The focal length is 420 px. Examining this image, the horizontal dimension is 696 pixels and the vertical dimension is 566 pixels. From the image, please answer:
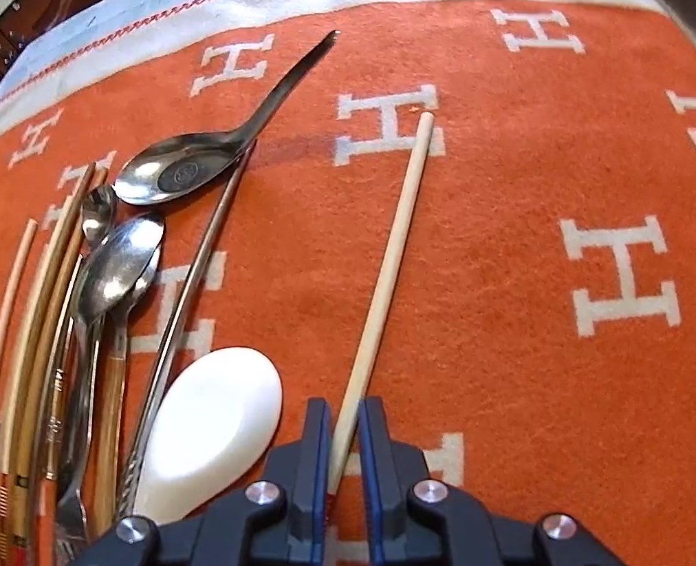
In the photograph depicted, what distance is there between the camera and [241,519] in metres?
0.07

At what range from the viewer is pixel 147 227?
0.555 ft

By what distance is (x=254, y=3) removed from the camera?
242 mm

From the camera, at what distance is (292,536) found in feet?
0.22

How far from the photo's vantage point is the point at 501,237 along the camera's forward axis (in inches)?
5.63

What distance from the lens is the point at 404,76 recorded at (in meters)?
0.18

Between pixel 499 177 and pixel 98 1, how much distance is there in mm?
867

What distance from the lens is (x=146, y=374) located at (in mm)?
146

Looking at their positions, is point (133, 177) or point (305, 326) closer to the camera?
point (305, 326)

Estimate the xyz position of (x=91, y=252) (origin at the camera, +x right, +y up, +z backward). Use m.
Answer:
(-0.120, 0.015, -0.171)

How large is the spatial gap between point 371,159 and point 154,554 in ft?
0.50

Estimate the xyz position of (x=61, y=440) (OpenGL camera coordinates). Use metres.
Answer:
(-0.120, -0.065, -0.137)

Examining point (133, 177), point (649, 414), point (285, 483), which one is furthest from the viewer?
point (133, 177)

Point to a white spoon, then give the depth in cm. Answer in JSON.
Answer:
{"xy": [217, 418], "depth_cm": 12.2}

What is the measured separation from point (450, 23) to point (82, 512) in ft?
0.93

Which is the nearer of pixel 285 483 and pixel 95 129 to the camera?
pixel 285 483

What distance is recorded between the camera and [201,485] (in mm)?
112

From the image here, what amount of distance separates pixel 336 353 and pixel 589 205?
0.11 m
